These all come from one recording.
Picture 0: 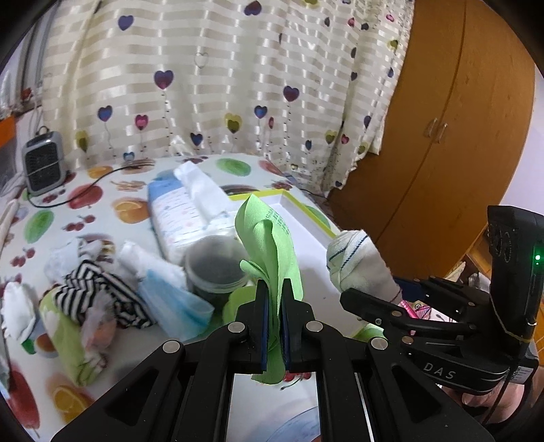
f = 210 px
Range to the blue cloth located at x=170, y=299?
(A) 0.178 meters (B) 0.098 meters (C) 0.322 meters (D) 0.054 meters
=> (A)
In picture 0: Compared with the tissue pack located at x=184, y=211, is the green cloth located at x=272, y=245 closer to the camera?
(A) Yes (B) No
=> (A)
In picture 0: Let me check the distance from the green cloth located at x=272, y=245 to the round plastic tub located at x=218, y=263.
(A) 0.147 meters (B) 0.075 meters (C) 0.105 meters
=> (C)
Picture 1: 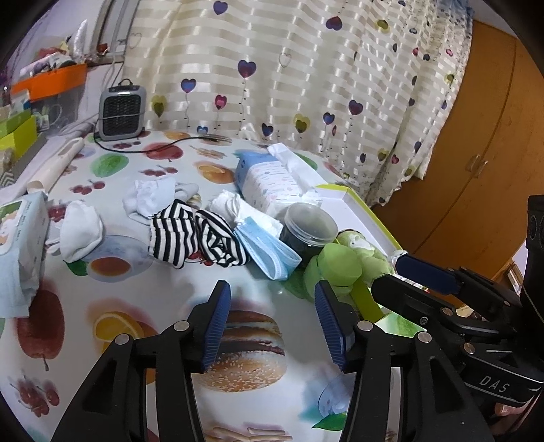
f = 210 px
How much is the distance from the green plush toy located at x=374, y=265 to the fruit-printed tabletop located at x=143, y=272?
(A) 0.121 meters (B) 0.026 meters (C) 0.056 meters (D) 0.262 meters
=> (D)
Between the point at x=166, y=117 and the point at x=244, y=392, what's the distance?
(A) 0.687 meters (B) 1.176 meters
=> (A)
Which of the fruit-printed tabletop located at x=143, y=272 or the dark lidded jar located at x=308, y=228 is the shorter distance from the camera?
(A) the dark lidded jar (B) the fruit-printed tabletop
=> (B)
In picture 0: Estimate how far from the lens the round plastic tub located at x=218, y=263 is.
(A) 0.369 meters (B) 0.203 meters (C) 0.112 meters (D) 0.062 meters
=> (B)
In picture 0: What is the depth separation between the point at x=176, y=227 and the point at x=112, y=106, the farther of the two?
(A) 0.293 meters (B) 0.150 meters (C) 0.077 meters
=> (B)
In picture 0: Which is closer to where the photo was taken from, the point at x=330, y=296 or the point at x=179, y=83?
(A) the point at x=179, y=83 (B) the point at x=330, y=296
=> (B)
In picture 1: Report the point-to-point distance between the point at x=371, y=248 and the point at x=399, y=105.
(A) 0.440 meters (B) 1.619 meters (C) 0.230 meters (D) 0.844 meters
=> (D)
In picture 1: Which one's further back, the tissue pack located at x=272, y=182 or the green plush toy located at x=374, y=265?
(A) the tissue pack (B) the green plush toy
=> (A)
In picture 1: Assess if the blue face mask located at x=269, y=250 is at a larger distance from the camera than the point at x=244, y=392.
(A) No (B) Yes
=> (B)
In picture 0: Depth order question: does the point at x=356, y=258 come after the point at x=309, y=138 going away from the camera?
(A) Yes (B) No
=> (B)
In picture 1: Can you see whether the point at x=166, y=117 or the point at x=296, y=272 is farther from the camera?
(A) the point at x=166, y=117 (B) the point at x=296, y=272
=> (A)
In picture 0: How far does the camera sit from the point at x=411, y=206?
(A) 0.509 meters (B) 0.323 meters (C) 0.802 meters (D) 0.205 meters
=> (C)
